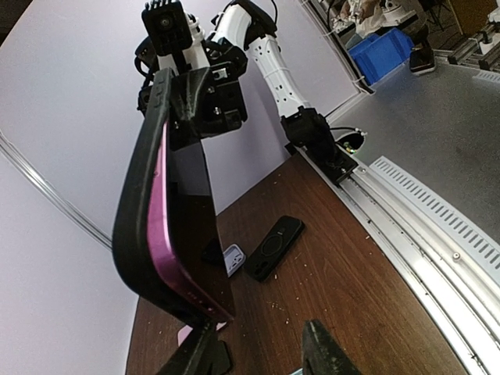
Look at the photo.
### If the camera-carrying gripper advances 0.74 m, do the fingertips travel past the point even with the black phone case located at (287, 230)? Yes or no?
yes

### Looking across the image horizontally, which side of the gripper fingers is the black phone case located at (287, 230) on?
right

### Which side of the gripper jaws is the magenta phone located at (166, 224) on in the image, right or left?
left

